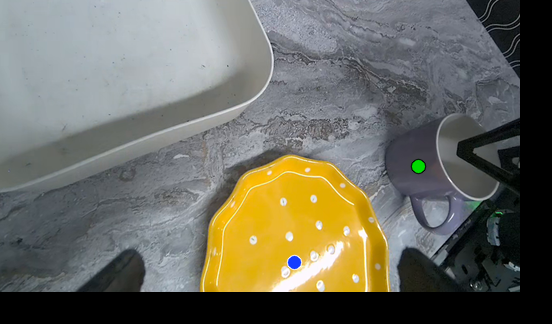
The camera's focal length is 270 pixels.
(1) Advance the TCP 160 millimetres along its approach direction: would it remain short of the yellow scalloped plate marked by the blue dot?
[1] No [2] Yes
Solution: 1
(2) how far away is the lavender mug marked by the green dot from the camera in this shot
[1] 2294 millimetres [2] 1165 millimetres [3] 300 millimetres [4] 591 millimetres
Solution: 3
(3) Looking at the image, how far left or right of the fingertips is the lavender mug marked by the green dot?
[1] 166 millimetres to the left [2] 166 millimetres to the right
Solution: 2
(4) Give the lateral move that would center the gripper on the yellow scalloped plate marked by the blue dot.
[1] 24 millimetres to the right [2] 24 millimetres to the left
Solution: 1
